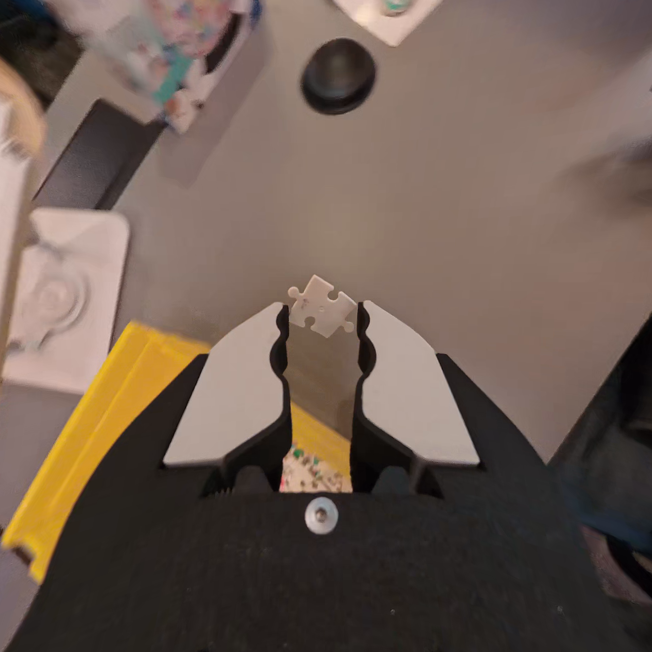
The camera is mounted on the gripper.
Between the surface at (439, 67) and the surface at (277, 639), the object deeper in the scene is the surface at (439, 67).
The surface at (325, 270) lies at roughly 30.9 centimeters from the camera.
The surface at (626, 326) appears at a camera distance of 26.0 centimeters.
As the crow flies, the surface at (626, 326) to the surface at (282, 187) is 38.2 centimeters.
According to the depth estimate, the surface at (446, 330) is 28.5 centimeters from the camera.
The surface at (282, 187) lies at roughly 32.5 centimeters from the camera.
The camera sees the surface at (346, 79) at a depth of 31.0 centimeters.
